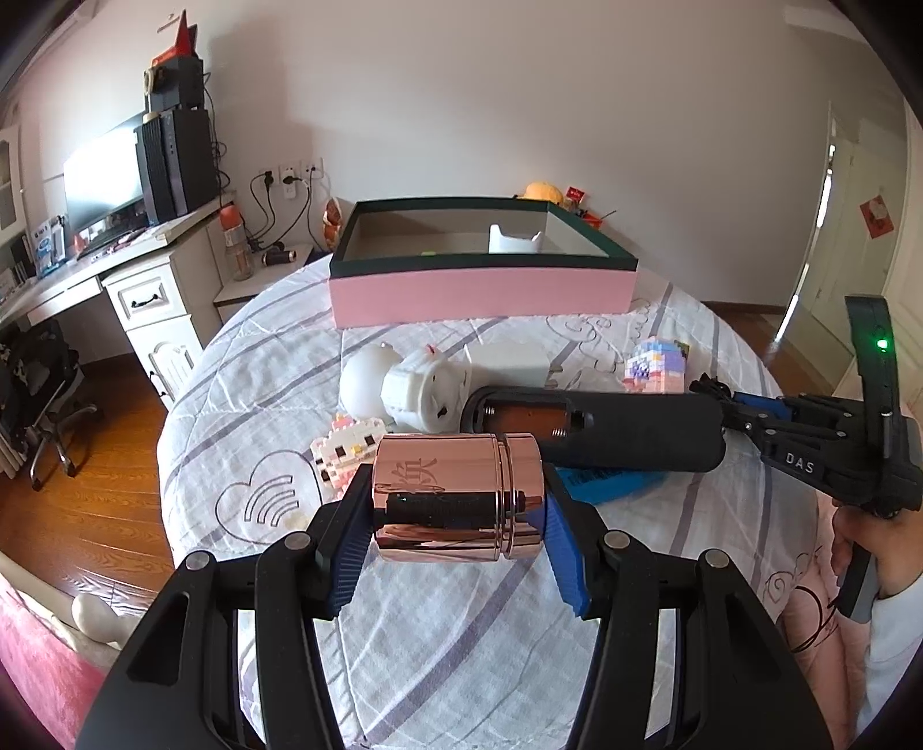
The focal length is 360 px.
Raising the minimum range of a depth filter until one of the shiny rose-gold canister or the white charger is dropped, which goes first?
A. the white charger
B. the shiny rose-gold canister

B.

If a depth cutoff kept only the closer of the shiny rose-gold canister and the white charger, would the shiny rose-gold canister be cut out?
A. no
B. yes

A.

